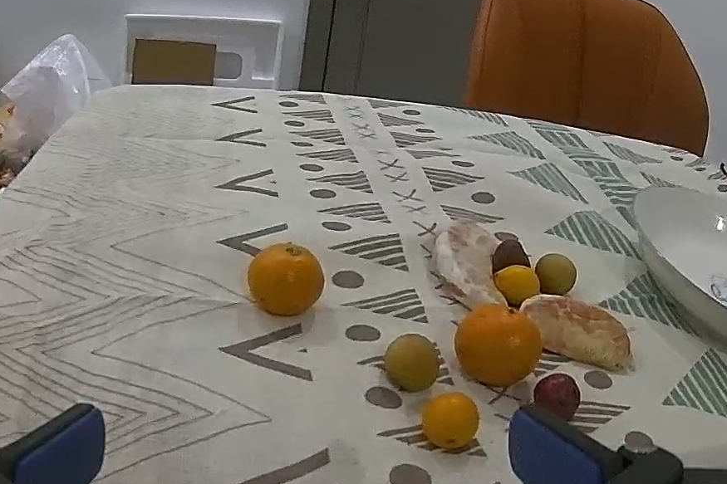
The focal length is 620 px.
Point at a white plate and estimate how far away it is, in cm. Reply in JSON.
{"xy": [720, 261], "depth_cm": 43.4}
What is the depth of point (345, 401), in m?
0.280
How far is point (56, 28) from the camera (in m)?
1.667
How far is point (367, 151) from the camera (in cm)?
50.6
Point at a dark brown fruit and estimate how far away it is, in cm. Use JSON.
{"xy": [508, 253], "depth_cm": 37.4}
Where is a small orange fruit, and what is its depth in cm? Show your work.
Pixel: (286, 280)
Edges: (247, 279), (323, 279)
Size in the image = 323 − 247 = 76 px
Actual size ≈ 4.0 cm
Distance from the camera = focal length × actual size ÷ size in the image = 620 × 4.0 ÷ 76 = 32.6 cm
